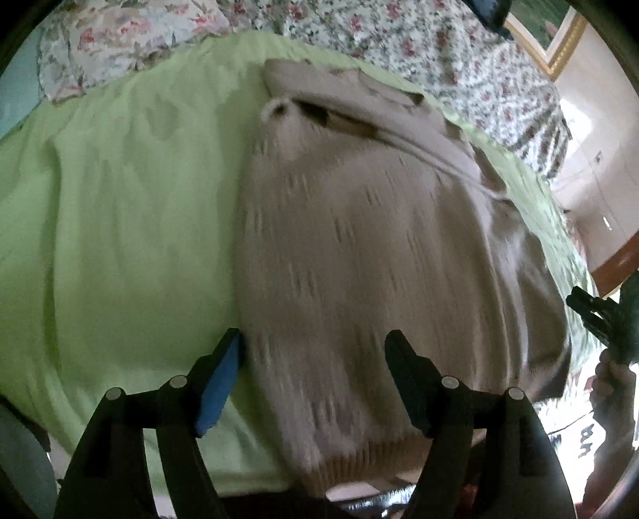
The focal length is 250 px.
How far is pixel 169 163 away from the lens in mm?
149

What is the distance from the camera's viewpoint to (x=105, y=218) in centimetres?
10.9

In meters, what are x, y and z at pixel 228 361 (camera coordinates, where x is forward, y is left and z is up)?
(0.091, 0.035, -0.038)

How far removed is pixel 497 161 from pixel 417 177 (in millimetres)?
464

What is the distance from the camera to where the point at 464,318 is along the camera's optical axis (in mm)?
157

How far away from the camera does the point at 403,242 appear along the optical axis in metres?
0.174

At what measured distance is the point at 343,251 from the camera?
150 millimetres

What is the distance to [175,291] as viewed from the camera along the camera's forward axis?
113mm

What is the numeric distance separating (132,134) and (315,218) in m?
0.187

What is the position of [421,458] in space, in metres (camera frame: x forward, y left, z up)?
(0.105, -0.065, -0.116)

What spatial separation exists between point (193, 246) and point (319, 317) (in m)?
0.081

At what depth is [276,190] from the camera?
16.7 centimetres

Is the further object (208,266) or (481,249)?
(481,249)

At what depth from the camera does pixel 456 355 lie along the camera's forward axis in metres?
0.141

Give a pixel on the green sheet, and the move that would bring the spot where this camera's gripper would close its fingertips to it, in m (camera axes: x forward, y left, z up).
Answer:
[119, 239], offset (-0.021, 0.112, 0.051)

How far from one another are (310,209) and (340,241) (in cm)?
3.0

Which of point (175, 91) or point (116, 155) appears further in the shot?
point (175, 91)

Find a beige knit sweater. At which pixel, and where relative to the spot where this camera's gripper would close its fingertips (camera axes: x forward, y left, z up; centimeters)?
(359, 239), offset (2.7, -3.0, 5.3)

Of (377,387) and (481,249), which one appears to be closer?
(377,387)
